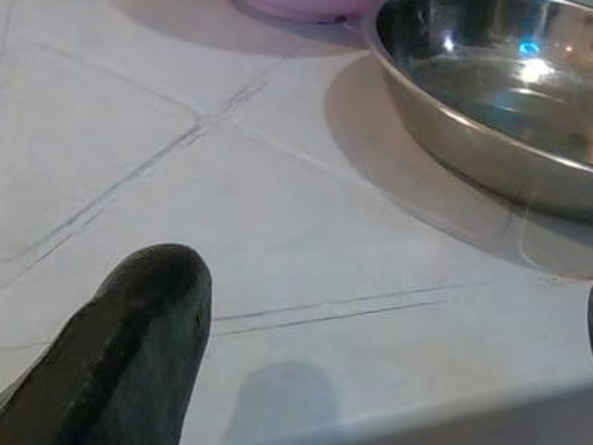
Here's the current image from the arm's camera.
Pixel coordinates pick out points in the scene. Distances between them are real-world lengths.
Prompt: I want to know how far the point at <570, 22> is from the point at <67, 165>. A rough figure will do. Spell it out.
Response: nine inches

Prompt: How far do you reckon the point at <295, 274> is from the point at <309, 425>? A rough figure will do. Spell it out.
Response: two inches

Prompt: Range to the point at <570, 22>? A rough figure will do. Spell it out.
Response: eleven inches

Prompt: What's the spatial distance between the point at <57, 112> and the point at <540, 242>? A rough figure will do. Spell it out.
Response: seven inches

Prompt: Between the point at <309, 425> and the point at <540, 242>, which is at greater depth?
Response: the point at <540, 242>

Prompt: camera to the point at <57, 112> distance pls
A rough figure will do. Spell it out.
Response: eight inches

